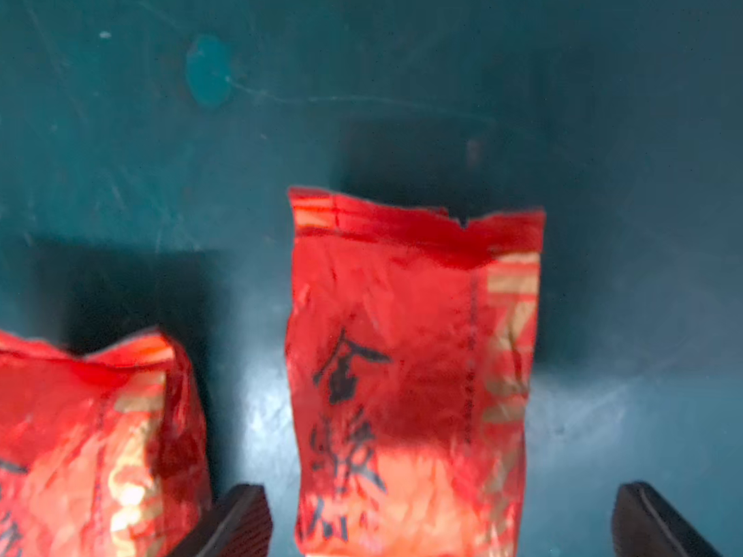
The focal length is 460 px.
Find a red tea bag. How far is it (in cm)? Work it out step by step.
Pixel: (409, 345)
Endpoints: (291, 394), (524, 411)
Span in pixels = √((524 − 291)² + (411 − 394)²) = 234 px
True span ≈ 4.8 cm
Depth = focal length × true span / span in pixels = 460 × 4.8 / 234 = 9.4 cm
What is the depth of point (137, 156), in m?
0.117
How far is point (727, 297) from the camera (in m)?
0.118
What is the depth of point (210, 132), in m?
0.115
